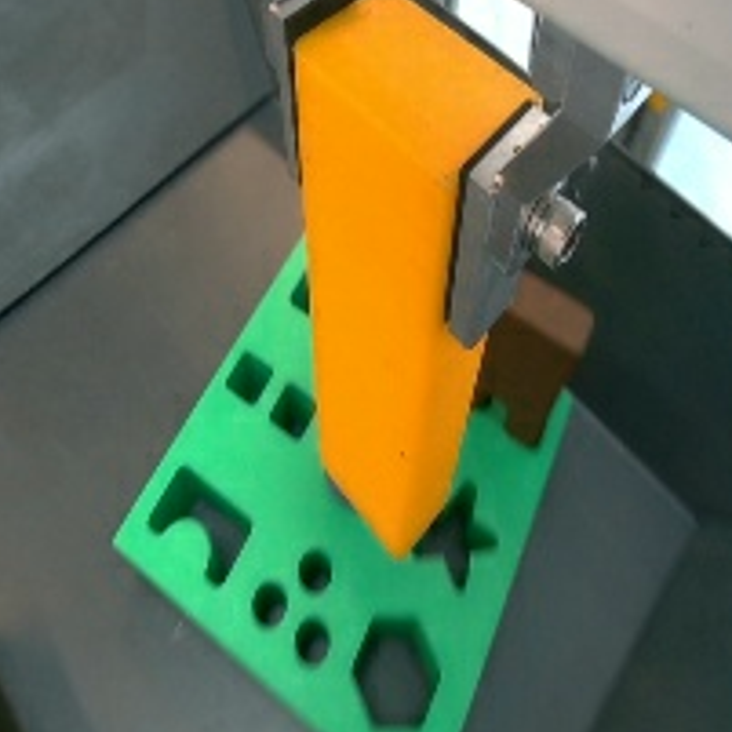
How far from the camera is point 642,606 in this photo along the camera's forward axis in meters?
0.41

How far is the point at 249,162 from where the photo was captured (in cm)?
55.9

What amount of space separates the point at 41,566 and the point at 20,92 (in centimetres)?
29.9

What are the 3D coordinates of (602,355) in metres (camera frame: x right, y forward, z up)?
(0.183, 0.436, 0.007)

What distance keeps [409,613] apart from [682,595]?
20.0 cm

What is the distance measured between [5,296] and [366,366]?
433mm

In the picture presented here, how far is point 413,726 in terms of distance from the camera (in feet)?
1.23

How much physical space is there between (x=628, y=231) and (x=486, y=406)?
134 millimetres

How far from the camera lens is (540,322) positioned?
317 millimetres

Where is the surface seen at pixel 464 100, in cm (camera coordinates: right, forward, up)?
(2.2, 12.5, 4.5)

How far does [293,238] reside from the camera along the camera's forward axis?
526mm

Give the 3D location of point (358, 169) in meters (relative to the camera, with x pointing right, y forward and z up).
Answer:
(-0.002, 0.135, 0.035)

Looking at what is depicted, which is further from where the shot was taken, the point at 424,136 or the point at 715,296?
the point at 715,296

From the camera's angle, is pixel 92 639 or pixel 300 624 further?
pixel 92 639

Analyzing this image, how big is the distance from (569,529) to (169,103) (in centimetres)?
45.8

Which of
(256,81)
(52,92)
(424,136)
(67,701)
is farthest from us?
(256,81)

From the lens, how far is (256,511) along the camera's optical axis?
1.241 ft

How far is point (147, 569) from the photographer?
363 mm

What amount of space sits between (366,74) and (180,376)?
0.38 meters

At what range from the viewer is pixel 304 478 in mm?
387

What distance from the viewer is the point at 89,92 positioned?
19.85 inches

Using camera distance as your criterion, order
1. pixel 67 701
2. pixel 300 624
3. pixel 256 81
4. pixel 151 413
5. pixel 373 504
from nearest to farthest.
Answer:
pixel 373 504 < pixel 300 624 < pixel 67 701 < pixel 151 413 < pixel 256 81

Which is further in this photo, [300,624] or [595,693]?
[595,693]
